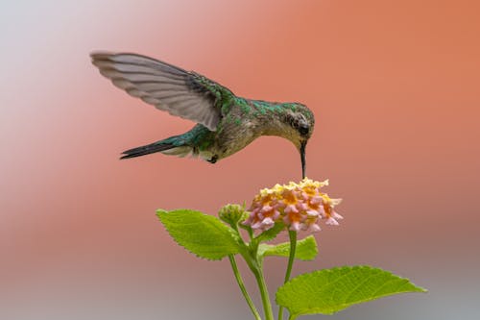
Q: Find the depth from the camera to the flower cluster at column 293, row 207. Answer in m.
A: roughly 0.285 m
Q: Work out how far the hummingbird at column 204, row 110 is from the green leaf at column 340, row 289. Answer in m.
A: roughly 0.109 m
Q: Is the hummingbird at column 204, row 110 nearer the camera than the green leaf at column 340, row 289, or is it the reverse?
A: the green leaf
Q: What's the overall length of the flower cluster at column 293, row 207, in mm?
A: roughly 29 mm
